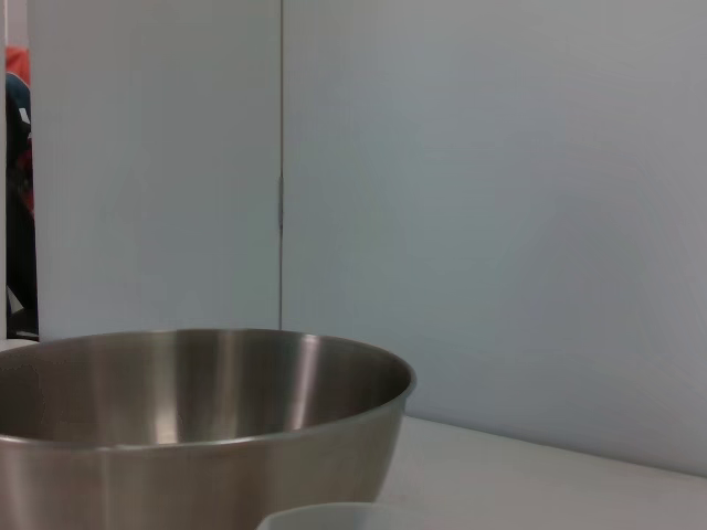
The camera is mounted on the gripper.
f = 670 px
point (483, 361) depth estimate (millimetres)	543
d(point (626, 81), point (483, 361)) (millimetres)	235
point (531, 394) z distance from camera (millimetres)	524
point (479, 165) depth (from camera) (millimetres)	527
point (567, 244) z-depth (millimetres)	497
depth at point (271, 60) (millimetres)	626
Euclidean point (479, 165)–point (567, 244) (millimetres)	92
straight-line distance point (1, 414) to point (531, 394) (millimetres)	364
